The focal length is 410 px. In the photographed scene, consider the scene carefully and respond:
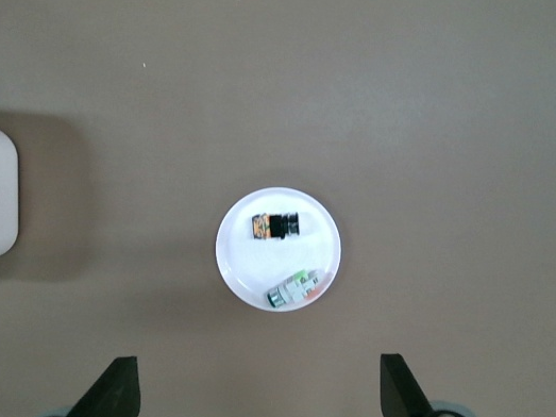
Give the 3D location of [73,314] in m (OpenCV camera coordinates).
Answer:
(-0.324, 0.168, 0.654)

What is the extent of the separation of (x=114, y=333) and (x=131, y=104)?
0.36 meters

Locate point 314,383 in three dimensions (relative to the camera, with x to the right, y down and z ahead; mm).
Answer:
(57, 276, 643)

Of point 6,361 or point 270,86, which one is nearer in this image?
point 270,86

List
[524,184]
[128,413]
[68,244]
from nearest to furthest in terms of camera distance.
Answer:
[128,413] → [524,184] → [68,244]

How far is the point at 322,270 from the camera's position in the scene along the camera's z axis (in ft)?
2.02

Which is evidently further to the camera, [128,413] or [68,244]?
[68,244]

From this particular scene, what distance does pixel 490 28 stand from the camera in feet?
1.88

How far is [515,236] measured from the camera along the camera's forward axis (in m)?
0.60

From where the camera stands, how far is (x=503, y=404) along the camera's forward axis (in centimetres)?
62.9

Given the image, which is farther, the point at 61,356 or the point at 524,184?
the point at 61,356

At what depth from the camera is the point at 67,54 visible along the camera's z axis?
61.3 cm

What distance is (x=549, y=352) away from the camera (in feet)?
2.02

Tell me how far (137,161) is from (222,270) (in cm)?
20.9

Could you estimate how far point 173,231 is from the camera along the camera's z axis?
63.1 cm

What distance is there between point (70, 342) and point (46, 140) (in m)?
0.32

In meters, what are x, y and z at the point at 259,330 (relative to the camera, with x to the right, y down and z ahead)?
(-0.028, 0.190, 0.639)

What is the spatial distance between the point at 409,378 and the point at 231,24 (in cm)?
57.7

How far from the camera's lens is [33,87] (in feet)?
2.04

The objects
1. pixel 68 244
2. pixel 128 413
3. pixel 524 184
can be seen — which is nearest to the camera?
pixel 128 413

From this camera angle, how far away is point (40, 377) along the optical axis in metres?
0.67

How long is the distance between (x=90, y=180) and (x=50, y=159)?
69mm

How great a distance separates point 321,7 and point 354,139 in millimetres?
192
